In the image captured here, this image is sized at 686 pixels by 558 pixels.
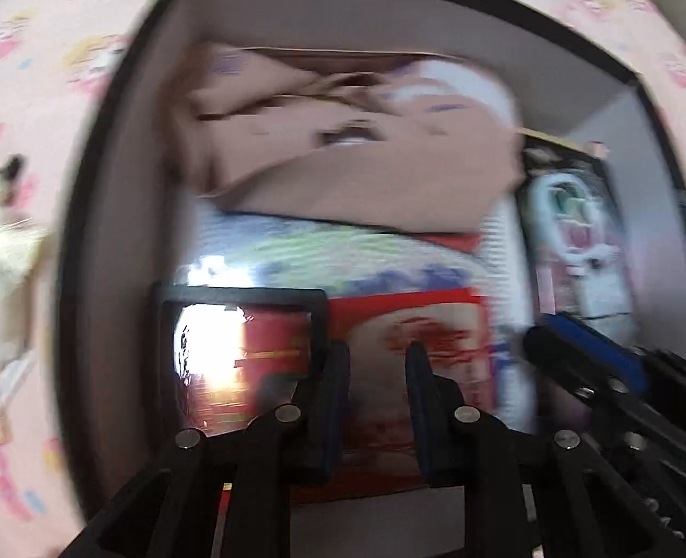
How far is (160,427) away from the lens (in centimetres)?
11.3

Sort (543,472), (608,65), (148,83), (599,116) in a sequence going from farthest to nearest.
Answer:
(599,116) > (608,65) > (148,83) > (543,472)

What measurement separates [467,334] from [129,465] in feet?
0.496

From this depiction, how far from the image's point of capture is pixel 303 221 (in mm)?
152

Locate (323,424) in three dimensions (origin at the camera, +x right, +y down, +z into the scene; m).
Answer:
(-0.006, 0.038, 0.081)

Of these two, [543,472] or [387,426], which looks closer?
[543,472]

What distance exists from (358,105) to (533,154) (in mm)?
117

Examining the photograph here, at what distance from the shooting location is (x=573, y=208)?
167 millimetres

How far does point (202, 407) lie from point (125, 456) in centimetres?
4.4

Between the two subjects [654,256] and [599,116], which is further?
[599,116]

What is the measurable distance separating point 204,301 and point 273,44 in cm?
15.1

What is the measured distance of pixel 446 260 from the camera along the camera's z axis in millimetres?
154

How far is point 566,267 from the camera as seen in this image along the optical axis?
16.1cm

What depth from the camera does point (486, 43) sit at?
6.16 inches

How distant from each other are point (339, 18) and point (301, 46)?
0.100 feet

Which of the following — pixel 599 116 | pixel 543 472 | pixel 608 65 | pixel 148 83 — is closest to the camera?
pixel 543 472

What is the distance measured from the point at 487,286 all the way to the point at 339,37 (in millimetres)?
165

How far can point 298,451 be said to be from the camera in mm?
72

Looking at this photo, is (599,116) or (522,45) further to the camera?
(599,116)

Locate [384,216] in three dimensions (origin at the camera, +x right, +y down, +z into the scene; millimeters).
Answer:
(19, -29, 150)

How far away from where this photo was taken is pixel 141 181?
4.35 inches

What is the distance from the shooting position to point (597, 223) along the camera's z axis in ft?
0.557

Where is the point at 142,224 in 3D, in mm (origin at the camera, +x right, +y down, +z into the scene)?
(-82, -21, 116)
